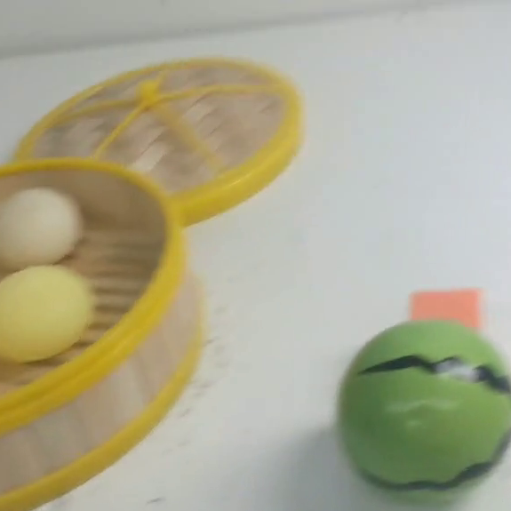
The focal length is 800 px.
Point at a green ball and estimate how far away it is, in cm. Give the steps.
Location: (427, 401)
Edges: (424, 491), (431, 321)
Size in the image = √((431 - 424)² + (491 - 321)²) = 170 px
Physical size ≈ 6.7 cm
Depth = focal length · physical size / size in the image = 800 · 6.7 / 170 = 31.5 cm
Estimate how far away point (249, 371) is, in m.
0.427
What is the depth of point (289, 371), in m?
0.423
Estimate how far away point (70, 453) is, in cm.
37.0
